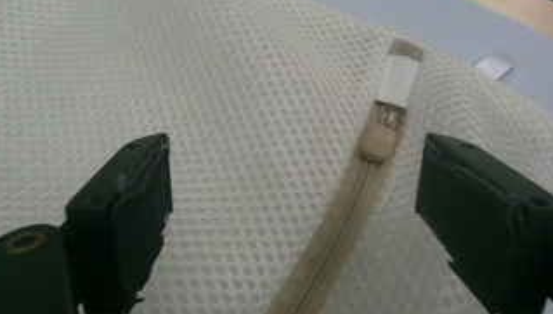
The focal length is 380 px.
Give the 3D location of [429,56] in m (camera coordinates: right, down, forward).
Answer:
(0.067, -0.044, 0.164)

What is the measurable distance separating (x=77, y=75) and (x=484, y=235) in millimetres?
147

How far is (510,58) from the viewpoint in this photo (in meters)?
0.176

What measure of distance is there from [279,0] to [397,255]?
117 millimetres

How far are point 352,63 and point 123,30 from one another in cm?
9.9

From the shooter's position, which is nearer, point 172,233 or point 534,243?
point 534,243

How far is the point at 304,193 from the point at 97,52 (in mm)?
102

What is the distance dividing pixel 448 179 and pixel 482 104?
0.087 m

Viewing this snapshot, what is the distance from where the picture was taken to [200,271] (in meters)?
0.117

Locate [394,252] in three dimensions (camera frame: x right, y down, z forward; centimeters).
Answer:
(3.8, 3.1, 12.6)

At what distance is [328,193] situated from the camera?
133 millimetres

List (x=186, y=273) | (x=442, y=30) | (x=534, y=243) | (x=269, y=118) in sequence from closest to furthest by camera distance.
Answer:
(x=534, y=243) < (x=186, y=273) < (x=269, y=118) < (x=442, y=30)

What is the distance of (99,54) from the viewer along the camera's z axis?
15.1 cm

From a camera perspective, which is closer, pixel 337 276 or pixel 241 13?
pixel 337 276

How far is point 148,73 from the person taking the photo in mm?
148

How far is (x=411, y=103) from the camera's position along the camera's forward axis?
153 millimetres

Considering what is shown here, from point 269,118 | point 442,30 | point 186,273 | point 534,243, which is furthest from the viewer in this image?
point 442,30

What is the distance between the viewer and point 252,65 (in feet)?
0.490

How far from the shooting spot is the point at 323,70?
153 mm

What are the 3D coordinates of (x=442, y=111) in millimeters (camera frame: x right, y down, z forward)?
(66, -18, 152)

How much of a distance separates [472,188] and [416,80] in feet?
0.298

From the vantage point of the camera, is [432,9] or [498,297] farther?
[432,9]

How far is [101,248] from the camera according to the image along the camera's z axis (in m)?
0.065
